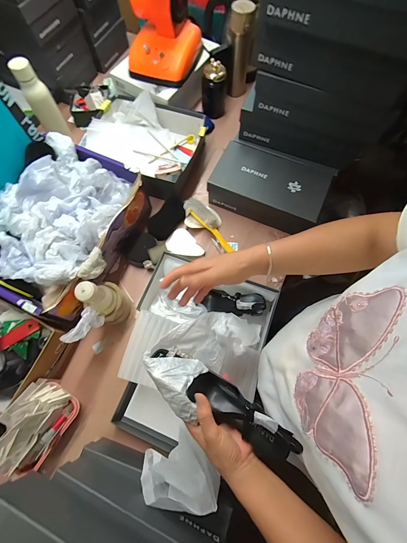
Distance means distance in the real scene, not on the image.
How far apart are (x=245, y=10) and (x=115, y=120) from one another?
1.512ft

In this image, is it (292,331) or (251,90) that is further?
(251,90)

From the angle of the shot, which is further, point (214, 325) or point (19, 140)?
point (19, 140)

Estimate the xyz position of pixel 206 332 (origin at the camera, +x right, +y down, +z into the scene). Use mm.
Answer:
(6, 102, 445)

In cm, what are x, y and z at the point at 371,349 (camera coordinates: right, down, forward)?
(16.0, 7.5, 25.5)

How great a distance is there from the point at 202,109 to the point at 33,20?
490mm

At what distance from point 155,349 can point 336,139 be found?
632mm

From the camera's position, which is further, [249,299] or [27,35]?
[27,35]

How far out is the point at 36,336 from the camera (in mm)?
628

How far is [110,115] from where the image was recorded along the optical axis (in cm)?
83.6

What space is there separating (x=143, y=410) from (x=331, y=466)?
1.560 ft

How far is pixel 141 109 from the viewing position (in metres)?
0.797

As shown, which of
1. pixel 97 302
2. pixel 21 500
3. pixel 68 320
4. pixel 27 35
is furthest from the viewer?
pixel 27 35

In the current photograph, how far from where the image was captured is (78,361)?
2.132 ft

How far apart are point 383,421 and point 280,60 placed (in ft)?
2.050

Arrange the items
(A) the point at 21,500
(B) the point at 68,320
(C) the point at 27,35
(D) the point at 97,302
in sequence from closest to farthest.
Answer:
1. (A) the point at 21,500
2. (D) the point at 97,302
3. (B) the point at 68,320
4. (C) the point at 27,35

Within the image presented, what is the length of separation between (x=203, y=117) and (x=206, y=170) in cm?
15.2

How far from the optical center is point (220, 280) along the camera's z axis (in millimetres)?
403

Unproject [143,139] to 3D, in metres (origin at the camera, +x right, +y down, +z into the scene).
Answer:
(-0.183, -0.403, 0.817)

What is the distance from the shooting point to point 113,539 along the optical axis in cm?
36.5

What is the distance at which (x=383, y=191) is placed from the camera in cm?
119.4

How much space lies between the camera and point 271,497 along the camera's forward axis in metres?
0.348

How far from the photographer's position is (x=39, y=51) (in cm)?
77.7
